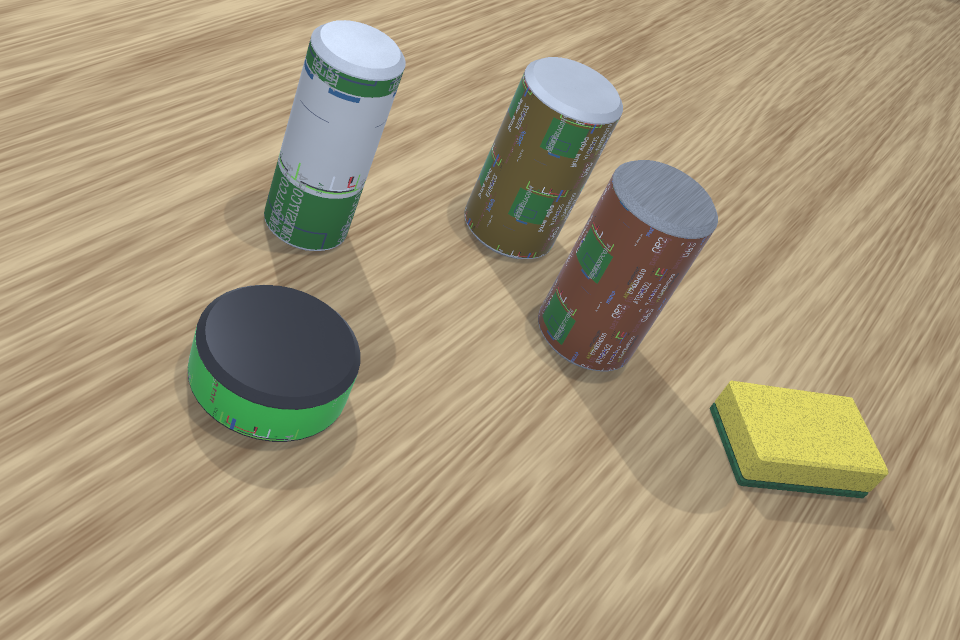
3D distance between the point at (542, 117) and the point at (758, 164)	35.6 centimetres
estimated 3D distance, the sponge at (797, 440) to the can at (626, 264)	15.5 centimetres
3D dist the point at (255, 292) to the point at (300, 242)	8.6 centimetres
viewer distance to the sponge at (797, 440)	62.9 centimetres
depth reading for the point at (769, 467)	61.5 centimetres
